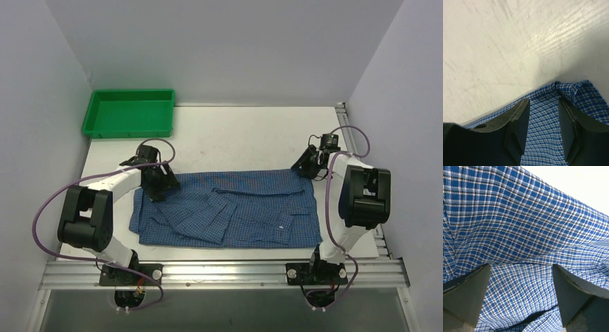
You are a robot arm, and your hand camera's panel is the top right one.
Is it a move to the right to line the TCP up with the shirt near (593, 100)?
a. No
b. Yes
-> b
